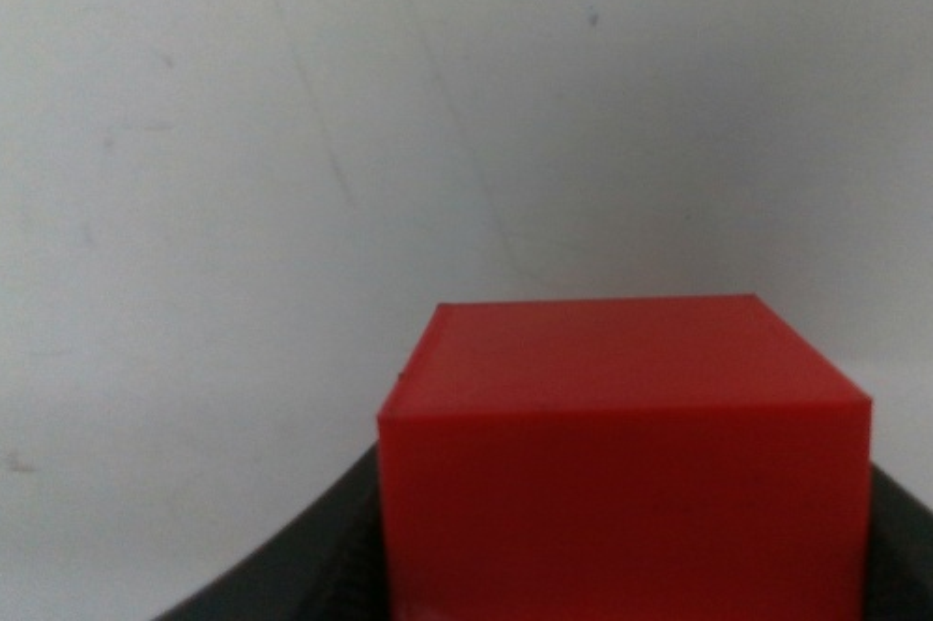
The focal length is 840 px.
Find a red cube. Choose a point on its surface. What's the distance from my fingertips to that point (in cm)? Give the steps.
Where the fingertips would meet: at (610, 508), depth ≈ 11.9 cm
Red cube: at (627, 436), depth ≈ 8.8 cm
Ahead = object depth − fingertip depth = 8.8 − 11.9 = -3.1 cm
Right of the fingertips ≈ 0.0 cm
Down from the fingertips ≈ -1.5 cm
Distance = √(ahead² + right² + down²) = √((-3.1)² + 0.0² + (-1.5)²) = 3.4 cm
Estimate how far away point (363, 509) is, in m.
0.094
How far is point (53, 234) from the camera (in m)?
0.166
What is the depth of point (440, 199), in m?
0.167
